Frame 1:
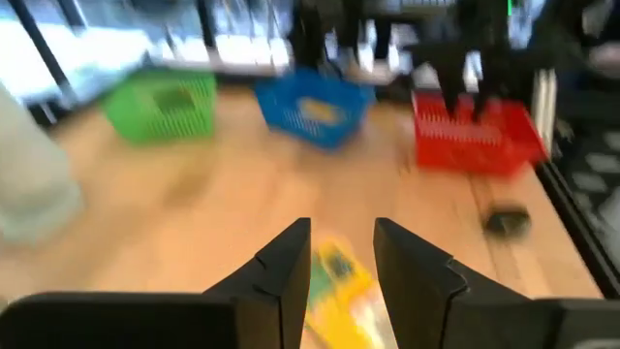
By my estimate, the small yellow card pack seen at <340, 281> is 29 cm from the camera.
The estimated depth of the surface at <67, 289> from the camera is 29 cm.
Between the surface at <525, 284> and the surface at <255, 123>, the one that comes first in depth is the surface at <525, 284>.
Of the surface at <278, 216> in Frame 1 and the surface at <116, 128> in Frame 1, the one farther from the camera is the surface at <116, 128> in Frame 1.
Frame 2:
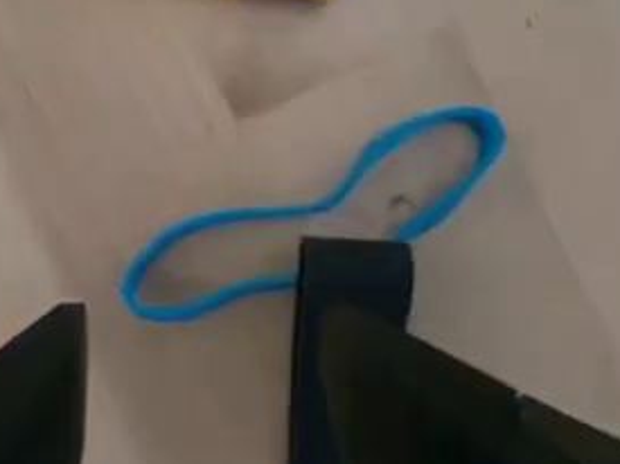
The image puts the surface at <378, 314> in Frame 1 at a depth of 26 cm.
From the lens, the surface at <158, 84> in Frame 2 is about 15 cm away.
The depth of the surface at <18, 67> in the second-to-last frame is 255 cm.
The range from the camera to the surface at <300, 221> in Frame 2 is 15 cm.
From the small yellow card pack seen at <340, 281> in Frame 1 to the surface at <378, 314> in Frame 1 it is 4 cm.
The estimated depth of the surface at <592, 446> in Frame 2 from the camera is 7 cm.
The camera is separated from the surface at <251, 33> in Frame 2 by 15 cm.
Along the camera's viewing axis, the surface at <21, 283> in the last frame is 14 cm out.
